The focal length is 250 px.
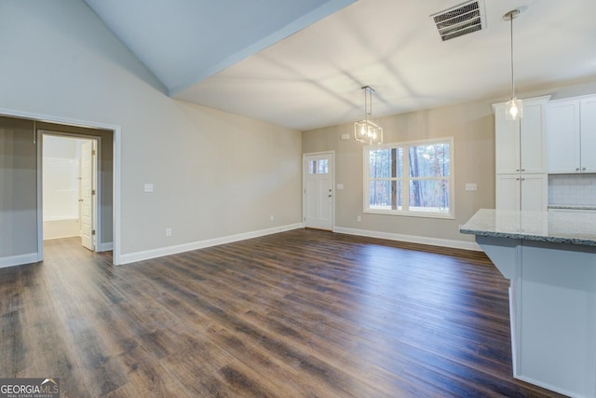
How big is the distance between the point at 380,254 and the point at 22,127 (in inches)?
233

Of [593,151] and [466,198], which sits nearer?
[593,151]

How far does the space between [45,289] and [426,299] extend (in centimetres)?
421

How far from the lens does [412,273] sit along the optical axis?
3.28 metres

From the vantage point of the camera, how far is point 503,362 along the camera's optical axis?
165cm

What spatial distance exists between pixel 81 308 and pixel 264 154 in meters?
4.36

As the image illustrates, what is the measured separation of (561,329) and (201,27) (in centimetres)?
409

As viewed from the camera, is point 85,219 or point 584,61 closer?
point 584,61

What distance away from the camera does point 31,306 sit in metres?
2.46

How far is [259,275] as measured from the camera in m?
3.30

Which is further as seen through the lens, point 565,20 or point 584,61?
point 584,61

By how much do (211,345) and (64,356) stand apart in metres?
0.98

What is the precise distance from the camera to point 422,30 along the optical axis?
2488 mm

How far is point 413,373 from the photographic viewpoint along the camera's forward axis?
61.6 inches

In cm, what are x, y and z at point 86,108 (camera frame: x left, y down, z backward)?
(292, -125, -346)

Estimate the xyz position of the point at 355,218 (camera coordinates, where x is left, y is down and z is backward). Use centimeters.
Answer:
(-137, 47, -600)

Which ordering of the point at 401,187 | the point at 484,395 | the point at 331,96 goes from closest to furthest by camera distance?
the point at 484,395
the point at 331,96
the point at 401,187

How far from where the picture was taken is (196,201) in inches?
185

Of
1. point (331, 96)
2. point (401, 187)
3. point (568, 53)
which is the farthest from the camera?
point (401, 187)

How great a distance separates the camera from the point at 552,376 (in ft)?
4.65

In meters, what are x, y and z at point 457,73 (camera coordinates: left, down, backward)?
(-2.15, -1.69, -3.38)

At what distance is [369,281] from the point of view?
3014 mm

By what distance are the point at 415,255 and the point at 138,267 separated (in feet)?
13.9
